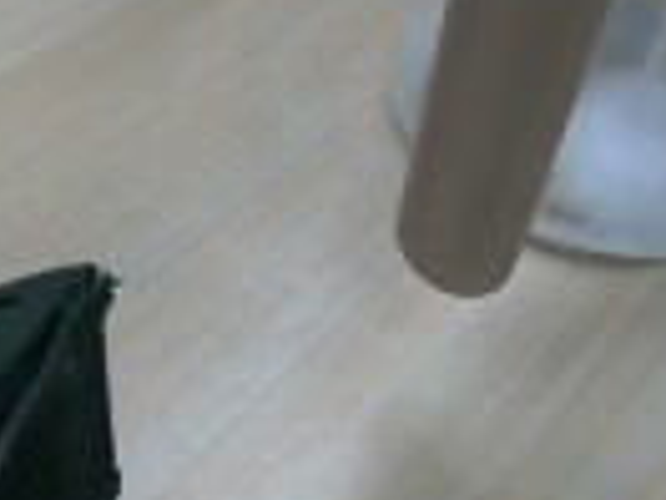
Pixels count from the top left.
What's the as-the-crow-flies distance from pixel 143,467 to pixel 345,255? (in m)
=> About 0.050 metres
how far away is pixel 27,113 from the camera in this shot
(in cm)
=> About 19.7 centimetres
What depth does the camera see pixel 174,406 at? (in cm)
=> About 16.1 centimetres
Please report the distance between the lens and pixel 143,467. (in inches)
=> About 6.1 inches
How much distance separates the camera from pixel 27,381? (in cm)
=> About 8.2 centimetres
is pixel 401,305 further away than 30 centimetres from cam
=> No
